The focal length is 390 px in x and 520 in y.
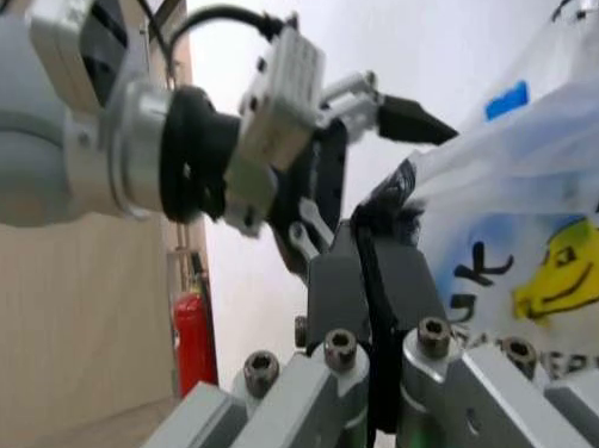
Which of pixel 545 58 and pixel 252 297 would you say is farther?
pixel 252 297

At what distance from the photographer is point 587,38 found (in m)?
0.340

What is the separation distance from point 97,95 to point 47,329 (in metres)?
1.862

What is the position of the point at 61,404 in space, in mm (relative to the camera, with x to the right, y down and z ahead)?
(-1049, 599, 1729)

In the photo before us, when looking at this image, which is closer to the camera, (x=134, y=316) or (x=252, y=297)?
(x=252, y=297)

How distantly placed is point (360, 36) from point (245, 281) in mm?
416

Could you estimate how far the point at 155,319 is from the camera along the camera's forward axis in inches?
80.35

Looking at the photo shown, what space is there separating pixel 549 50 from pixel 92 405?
79.10 inches

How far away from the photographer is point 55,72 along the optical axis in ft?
0.645

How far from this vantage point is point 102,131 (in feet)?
0.740

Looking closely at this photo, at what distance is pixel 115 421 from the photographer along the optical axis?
5.751 ft

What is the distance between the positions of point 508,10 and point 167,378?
2.005 meters

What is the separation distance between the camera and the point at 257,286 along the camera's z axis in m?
0.754

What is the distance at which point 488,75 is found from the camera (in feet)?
1.383

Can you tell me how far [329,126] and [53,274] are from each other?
1953 millimetres

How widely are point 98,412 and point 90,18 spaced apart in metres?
1.960

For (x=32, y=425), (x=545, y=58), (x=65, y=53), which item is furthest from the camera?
(x=32, y=425)

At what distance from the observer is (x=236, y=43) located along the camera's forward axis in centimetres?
78.7

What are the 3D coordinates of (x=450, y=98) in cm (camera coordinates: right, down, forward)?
(18.0, -11.2, 45.5)

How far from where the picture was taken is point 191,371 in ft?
2.980

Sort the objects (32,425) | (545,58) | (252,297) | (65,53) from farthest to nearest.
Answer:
(32,425) > (252,297) > (545,58) > (65,53)

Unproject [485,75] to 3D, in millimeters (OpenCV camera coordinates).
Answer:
(208, -125, 425)

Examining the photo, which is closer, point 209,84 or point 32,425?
point 209,84
